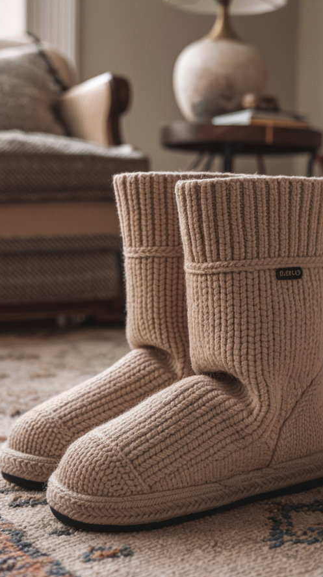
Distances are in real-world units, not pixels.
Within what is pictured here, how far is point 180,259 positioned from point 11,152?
89cm

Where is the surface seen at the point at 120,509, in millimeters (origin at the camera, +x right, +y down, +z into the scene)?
(-33, 179, 525)

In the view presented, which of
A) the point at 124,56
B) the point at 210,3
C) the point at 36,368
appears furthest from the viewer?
the point at 124,56

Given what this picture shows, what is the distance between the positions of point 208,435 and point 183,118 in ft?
7.88

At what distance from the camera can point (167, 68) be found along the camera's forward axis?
2724mm

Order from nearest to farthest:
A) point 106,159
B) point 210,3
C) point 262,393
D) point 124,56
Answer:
1. point 262,393
2. point 106,159
3. point 210,3
4. point 124,56

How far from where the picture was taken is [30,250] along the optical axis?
4.85 feet

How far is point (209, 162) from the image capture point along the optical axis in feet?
6.59

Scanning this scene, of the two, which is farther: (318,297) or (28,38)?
(28,38)

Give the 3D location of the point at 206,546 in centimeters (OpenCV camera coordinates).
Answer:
(4, 20, 50)

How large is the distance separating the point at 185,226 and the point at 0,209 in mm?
964

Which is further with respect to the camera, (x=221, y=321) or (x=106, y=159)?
(x=106, y=159)

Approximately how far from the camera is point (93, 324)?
1.69 m

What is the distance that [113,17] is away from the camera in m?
2.56

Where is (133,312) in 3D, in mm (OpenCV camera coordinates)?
(-30, 26, 695)

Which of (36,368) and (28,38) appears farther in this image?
(28,38)

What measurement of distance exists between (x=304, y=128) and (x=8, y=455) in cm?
145

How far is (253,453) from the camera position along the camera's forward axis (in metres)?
0.58

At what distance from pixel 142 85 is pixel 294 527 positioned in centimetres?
240

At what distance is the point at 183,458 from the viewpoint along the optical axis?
1.79 ft

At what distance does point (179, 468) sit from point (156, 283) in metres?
0.20

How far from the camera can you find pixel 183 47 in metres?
2.74

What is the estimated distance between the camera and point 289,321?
0.59m
